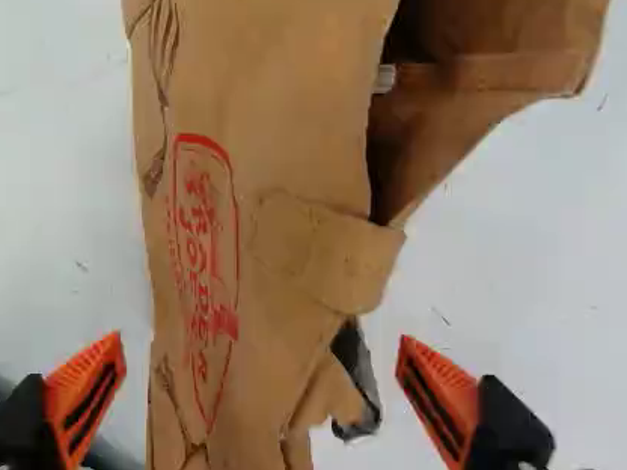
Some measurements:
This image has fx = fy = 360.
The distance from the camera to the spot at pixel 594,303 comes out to 45 centimeters.
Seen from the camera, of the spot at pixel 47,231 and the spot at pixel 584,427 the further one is the spot at pixel 584,427.
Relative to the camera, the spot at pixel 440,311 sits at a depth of 43 centimeters.
